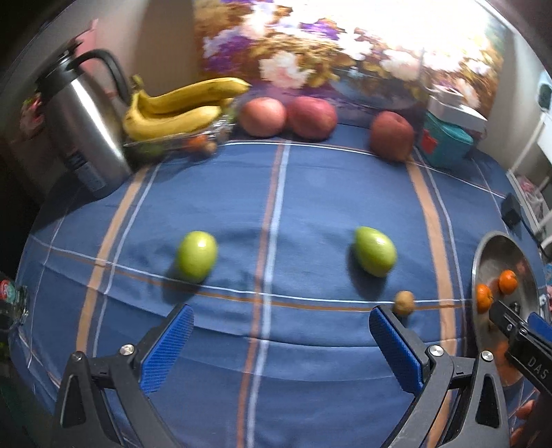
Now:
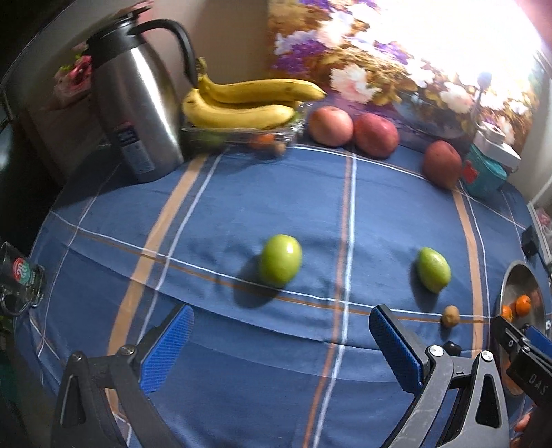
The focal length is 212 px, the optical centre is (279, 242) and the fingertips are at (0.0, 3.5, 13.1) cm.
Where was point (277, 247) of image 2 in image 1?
[187, 243]
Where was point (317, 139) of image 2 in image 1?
[249, 131]
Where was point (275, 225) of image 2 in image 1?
[200, 223]
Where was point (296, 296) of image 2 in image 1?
[215, 290]
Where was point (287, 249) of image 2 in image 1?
[199, 244]
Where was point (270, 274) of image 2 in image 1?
[184, 270]
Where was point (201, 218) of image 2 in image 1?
[140, 225]
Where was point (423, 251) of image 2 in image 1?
[360, 231]
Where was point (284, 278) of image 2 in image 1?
[196, 273]
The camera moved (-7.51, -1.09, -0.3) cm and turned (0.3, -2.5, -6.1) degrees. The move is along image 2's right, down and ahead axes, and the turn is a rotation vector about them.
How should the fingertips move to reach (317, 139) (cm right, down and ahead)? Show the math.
In image 1: (249, 131)
Lens distortion: too large to triangulate
Depth ≈ 30.1 cm
Right of the camera ≈ 6.0 cm
Down from the camera ≈ -16.3 cm
From the fingertips = (right, down, depth) - fingertips = (6.0, -16.3, 30.1) - (0.0, 3.5, 13.1) = (6.0, -19.8, 17.0) cm
Between the fingers? no
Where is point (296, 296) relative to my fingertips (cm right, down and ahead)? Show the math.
In image 1: (215, 290)
Lens distortion: small
With the camera's turn undone = (215, 290) rotated by (-0.3, 2.5, 6.1) degrees = (220, 284)
Disparity in x = 220 - 296 = -76 px
Pixels from centre = 220 - 279 = -59 px
Depth = (focal length × move right - pixels from centre × move ahead) / disparity = (212 × (-7.51) - (-59) × (-0.3)) / (-76) = (-1592.12 - 17.7) / (-76) = -1609.82 / (-76) = 21.2 cm
Right of the camera = (x - centre x) × depth / focal length = (296 - 279) × 21.2 / 212 = 1.7 cm
Down from the camera = (y - centre y) × depth / focal length = (296 - 242) × 21.2 / 212 = 5.4 cm
From the fingertips = (right, down, depth) - fingertips = (1.7, 5.4, 21.2) - (0.0, 3.5, 13.1) = (1.7, 1.9, 8.1) cm
Between the fingers? no
